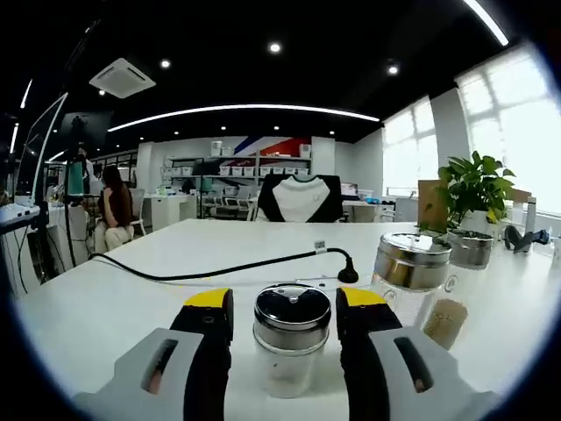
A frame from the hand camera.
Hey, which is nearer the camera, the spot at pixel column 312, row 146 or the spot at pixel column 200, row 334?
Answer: the spot at pixel column 200, row 334
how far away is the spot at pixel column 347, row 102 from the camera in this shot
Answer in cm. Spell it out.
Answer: three hundred thirty-three centimetres
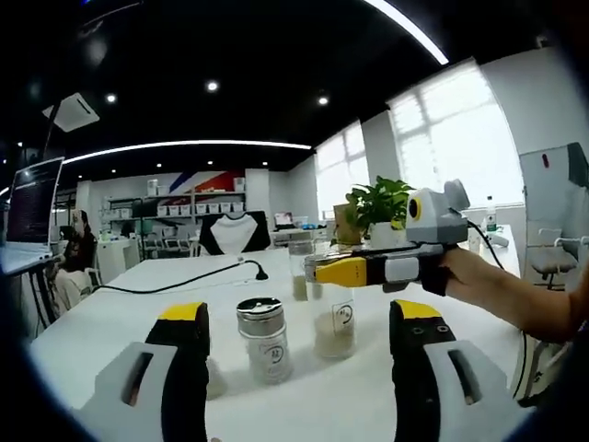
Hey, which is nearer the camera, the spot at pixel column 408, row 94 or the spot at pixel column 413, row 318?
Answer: the spot at pixel column 413, row 318
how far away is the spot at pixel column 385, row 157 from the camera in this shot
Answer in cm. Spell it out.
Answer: two hundred sixty-seven centimetres
